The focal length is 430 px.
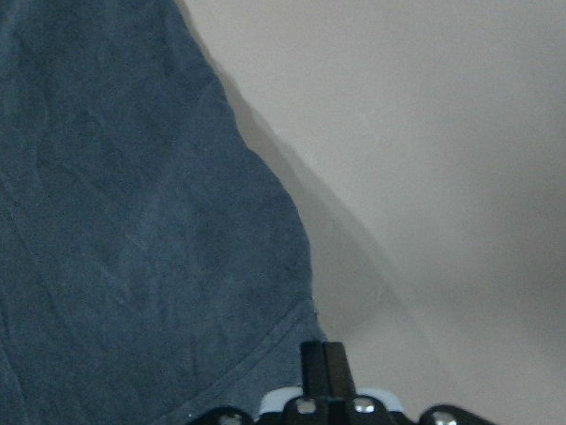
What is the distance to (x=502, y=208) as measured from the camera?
8.28 inches

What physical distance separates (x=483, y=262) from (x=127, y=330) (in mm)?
187

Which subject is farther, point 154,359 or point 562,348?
point 154,359

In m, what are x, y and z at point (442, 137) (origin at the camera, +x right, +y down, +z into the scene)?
(0.081, -0.038, 0.218)

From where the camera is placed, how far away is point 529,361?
202 millimetres

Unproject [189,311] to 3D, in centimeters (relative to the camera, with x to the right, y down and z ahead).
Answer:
(-4.9, 5.3, 23.0)

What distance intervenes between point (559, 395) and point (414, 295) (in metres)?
0.078

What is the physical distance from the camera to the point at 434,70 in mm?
224

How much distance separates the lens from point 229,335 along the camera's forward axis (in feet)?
0.734

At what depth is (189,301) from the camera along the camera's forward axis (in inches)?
9.08

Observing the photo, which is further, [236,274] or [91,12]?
[91,12]

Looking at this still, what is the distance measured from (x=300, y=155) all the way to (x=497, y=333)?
0.130m

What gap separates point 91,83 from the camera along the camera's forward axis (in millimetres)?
252

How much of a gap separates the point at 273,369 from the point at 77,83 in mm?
195

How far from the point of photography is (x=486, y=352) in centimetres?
20.3

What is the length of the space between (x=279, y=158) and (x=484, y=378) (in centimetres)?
14.6

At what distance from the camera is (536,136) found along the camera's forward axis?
0.211 m

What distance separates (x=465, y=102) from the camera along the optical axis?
219mm

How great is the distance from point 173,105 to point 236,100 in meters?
0.035

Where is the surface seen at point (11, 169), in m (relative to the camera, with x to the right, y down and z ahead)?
(-0.158, -0.025, 0.255)

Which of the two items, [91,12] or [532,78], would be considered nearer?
[532,78]
